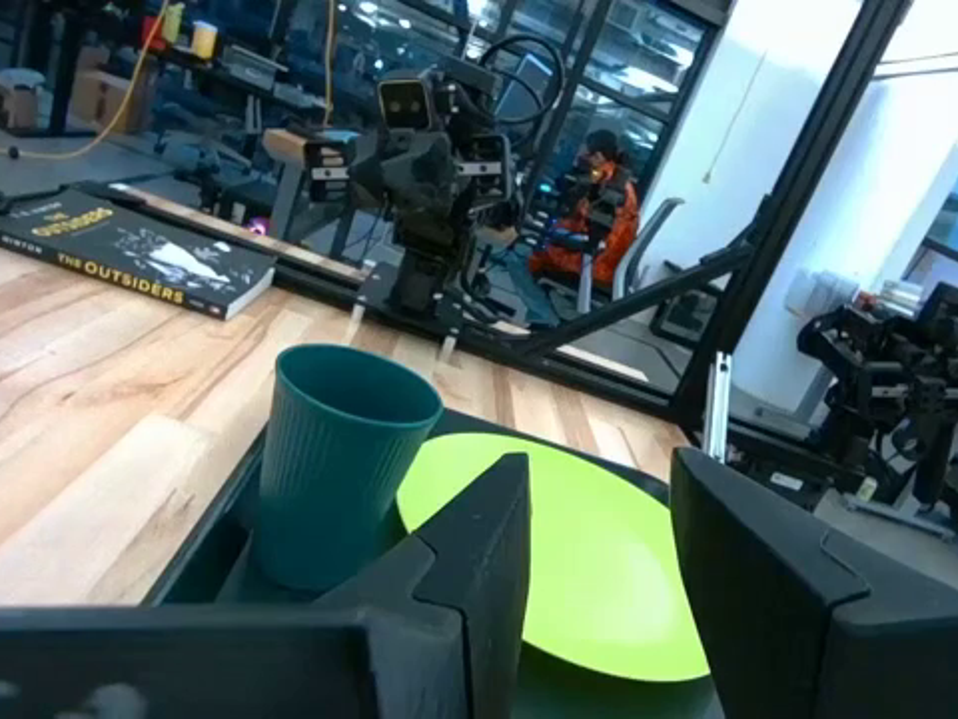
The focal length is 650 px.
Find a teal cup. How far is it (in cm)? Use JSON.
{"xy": [326, 446], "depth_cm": 28.0}
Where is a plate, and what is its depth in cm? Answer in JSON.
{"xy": [605, 616], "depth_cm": 39.5}
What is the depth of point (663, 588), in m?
0.45
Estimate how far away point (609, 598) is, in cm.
41.3
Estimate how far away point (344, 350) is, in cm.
33.9
